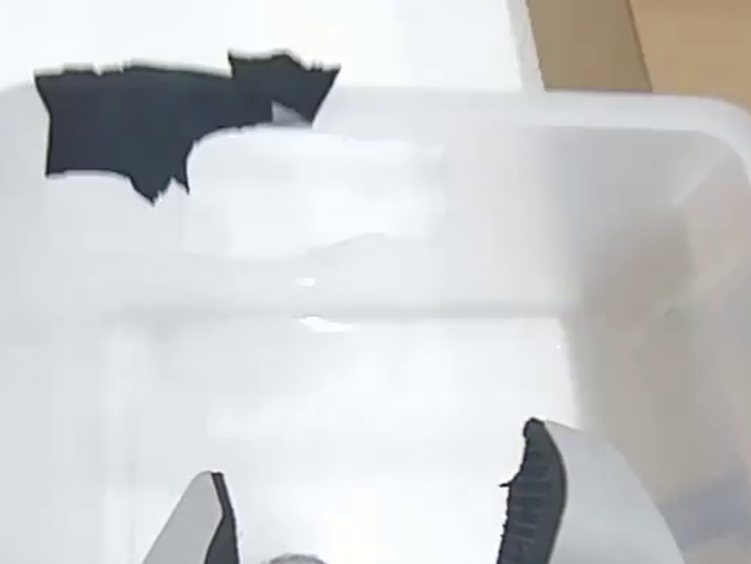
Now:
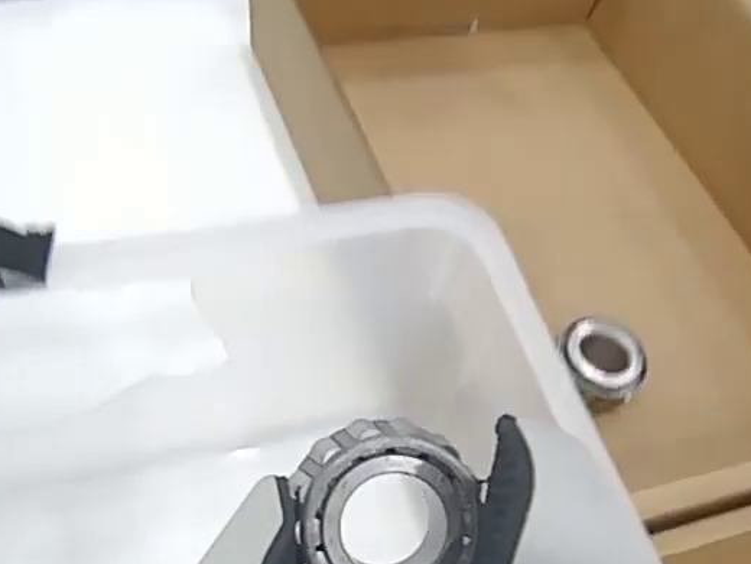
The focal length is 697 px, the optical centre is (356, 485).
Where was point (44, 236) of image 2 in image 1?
[327, 75]
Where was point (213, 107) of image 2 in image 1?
out of view
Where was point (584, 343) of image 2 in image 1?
out of view
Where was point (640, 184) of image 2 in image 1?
out of view
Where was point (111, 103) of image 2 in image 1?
out of view
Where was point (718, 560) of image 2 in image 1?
out of view
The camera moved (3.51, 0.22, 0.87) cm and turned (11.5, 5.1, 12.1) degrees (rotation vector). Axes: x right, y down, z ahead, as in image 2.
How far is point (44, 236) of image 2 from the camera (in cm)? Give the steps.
In image 1: (327, 75)
Lens distortion: too large to triangulate
Estimated depth: about 15.9 cm
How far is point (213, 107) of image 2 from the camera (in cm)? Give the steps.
In image 1: out of view, so can't triangulate
Estimated depth: about 33.2 cm
